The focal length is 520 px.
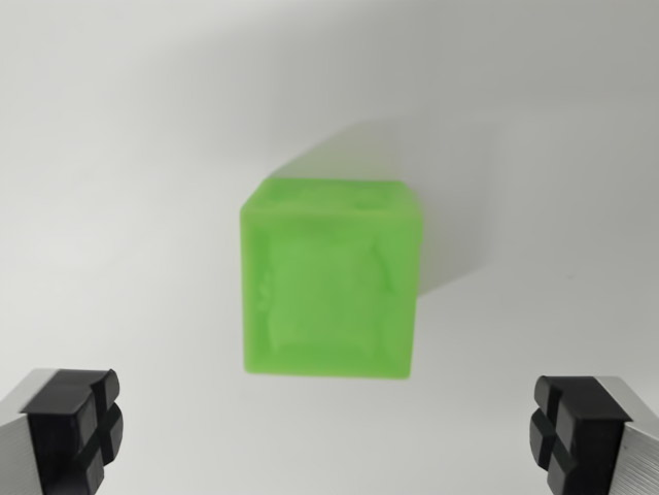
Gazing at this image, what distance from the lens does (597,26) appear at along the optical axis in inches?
7.36

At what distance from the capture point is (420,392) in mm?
229

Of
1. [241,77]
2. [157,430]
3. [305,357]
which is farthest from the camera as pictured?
[157,430]

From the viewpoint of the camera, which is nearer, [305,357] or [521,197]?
[305,357]

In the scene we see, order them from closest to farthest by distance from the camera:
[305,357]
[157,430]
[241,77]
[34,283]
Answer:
[305,357], [241,77], [34,283], [157,430]

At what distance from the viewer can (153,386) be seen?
0.23 m

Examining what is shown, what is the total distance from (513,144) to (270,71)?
9.5 centimetres

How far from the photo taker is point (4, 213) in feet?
0.68

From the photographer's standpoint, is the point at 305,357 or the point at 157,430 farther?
the point at 157,430

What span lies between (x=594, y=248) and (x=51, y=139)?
8.45 inches

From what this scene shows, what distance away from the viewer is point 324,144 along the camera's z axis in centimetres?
19.8

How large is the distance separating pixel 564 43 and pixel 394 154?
0.07m

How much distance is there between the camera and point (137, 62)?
190 millimetres

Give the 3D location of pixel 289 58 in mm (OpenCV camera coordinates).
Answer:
(-17, -69, 190)

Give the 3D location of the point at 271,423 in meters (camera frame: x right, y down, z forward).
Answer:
(-0.030, 0.078, 0.233)

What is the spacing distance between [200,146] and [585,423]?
160 mm

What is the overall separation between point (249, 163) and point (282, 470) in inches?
5.53

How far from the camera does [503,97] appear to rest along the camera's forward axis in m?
0.19

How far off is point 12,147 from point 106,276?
5.9 centimetres

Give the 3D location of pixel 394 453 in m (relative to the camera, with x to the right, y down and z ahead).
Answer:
(0.026, 0.093, 0.238)

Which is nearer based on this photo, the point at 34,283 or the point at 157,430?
the point at 34,283

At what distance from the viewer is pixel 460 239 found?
20.9 centimetres

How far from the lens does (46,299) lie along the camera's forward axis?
0.22 meters
